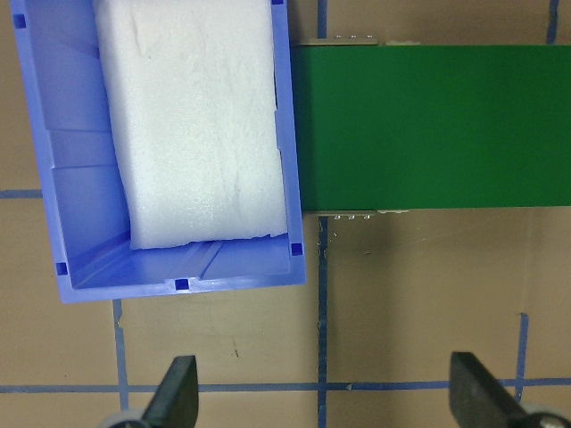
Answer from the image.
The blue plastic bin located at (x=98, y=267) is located 11 inches from the end effector's fingertips.
